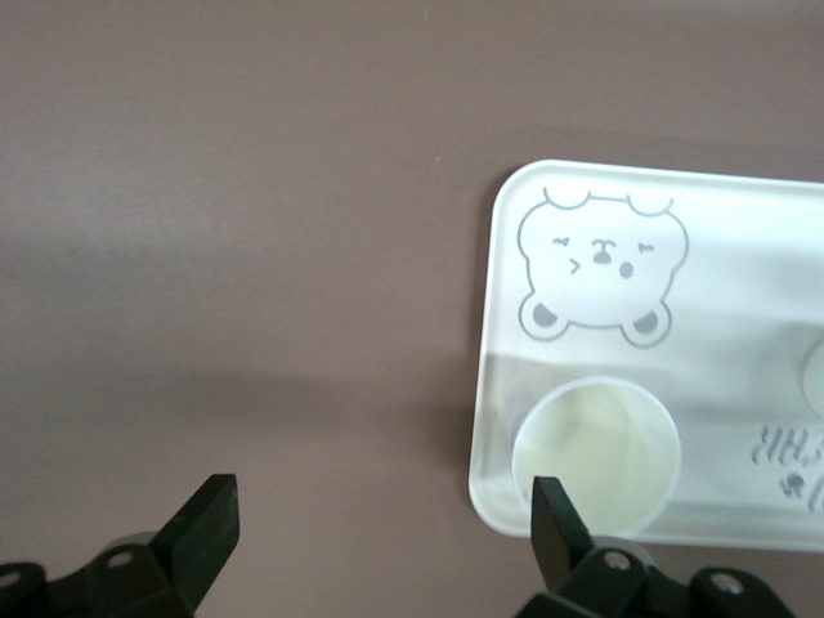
Give the horizontal offset in the image from the fingertips to the tray at x=699, y=309. A rough figure will do. Reply in plain English.
=> 18 cm right or so.
The cup at x=599, y=434, left of the hand or right of it? Reply in plain English.
=> My answer: right.
Along the line the hand is pointing, how far ahead of the fingertips does the cup at x=599, y=434 lie? A rough figure will do. Reply in plain English.
=> Still 14 cm.
How far does the camera sit from the tray at x=699, y=309? A rough figure will do. Reply in plain English.
=> Estimated at 30 cm.
